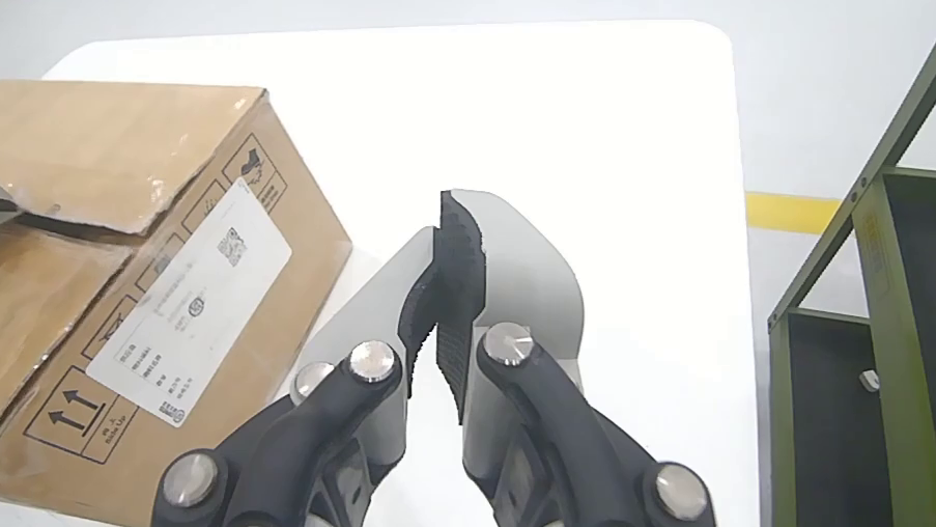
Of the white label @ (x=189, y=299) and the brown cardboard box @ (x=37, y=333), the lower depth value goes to the brown cardboard box.
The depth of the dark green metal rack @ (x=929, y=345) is 43.3 cm.
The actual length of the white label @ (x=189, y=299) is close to 12.9 cm.
